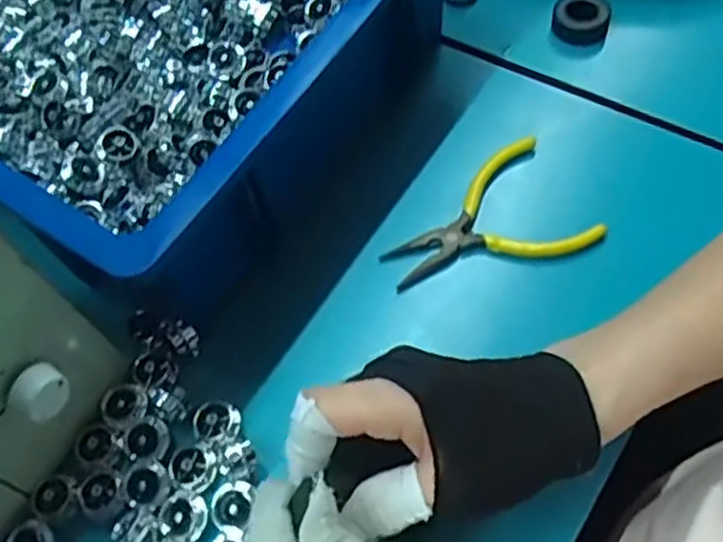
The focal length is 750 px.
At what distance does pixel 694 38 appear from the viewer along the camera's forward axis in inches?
21.66

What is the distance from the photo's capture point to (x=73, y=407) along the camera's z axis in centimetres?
40.1

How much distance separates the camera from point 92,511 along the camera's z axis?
1.258 ft

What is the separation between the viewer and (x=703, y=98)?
0.57 meters

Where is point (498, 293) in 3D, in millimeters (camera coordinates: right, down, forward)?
(79, 13, 434)

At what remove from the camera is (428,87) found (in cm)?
54.2

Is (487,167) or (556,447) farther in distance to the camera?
(487,167)

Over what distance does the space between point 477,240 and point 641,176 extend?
0.372 feet

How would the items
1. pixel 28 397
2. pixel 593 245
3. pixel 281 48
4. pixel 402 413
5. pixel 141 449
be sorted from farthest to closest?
pixel 281 48 → pixel 593 245 → pixel 141 449 → pixel 28 397 → pixel 402 413

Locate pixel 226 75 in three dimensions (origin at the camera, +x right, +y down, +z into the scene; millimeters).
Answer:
(-90, -130, 500)

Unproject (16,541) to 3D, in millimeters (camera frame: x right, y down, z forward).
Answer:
(-172, 135, 374)

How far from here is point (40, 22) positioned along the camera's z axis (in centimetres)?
52.5

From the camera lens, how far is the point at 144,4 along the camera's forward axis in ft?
1.76

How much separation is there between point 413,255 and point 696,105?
0.28 metres

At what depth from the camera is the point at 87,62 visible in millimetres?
496

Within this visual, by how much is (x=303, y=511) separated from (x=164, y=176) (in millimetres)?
234

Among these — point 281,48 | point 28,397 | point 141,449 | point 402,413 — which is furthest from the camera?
point 281,48

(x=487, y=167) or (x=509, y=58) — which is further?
(x=509, y=58)

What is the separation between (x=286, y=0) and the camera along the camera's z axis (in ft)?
1.75

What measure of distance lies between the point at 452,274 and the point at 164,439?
18.4 cm

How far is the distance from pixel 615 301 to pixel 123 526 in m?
0.29

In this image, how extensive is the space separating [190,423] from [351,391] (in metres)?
0.13

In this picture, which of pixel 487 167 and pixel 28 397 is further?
pixel 487 167
